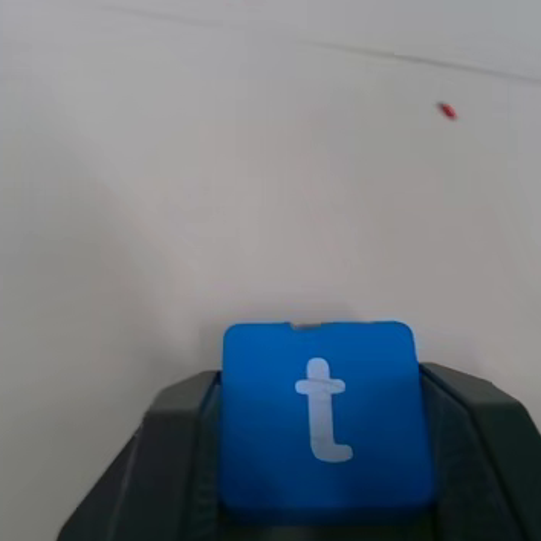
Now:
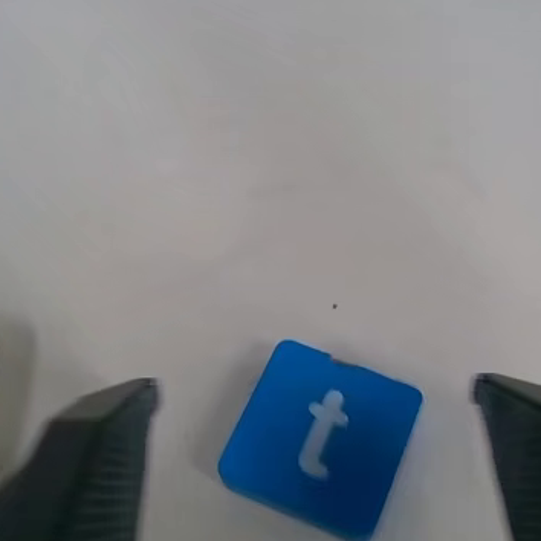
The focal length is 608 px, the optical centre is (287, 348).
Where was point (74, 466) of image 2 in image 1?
on the gripper
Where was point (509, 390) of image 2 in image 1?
on the gripper
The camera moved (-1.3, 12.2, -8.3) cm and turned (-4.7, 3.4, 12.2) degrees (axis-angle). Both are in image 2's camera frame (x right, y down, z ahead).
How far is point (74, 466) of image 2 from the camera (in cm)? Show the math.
Same point in image 1: it moves with the camera, so can't triangulate
Depth ≈ 6.9 cm
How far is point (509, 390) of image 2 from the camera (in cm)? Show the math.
Same point in image 1: it moves with the camera, so can't triangulate
Depth ≈ 9.1 cm
